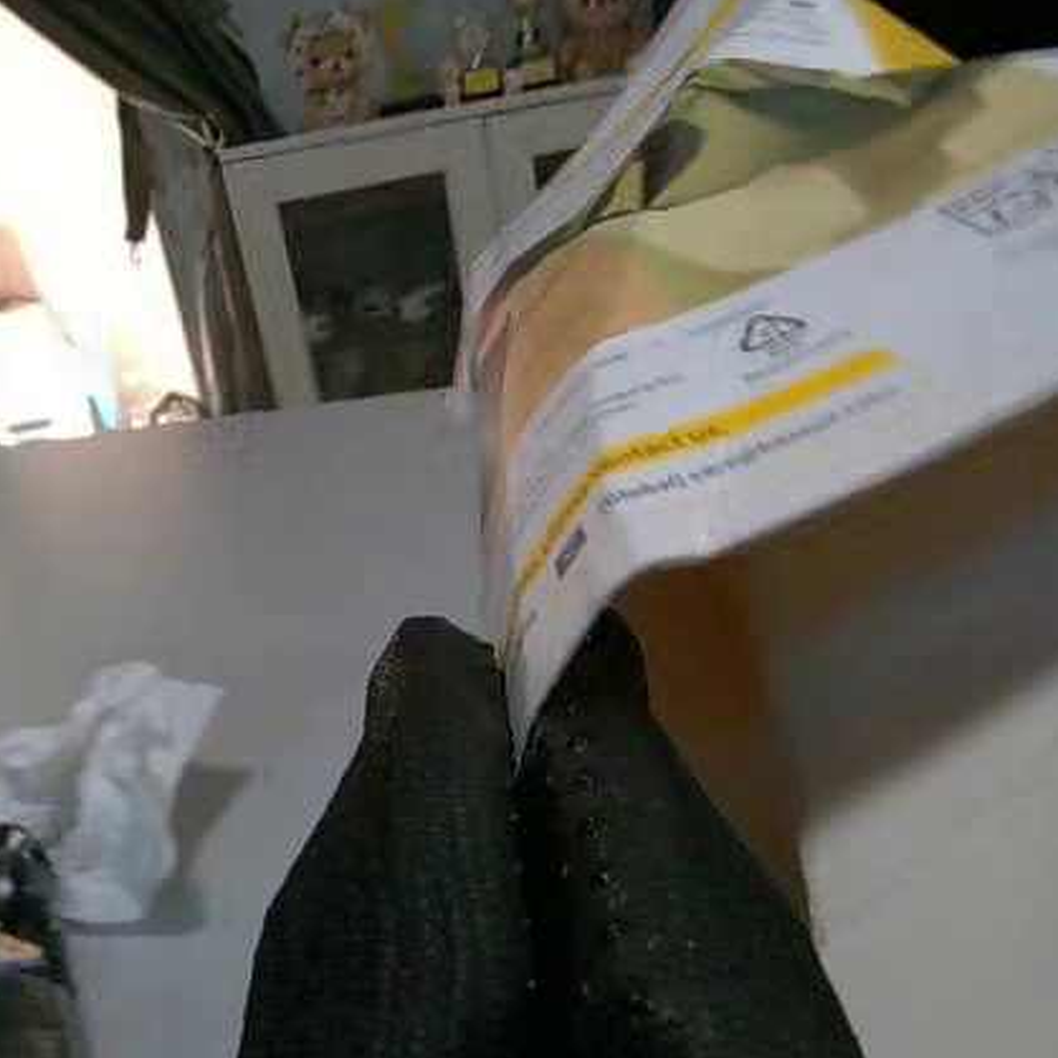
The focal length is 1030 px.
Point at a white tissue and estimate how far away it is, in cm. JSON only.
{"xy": [89, 783], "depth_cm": 29.2}
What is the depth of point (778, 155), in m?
0.112
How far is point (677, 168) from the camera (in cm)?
11.6
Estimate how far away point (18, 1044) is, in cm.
21.9
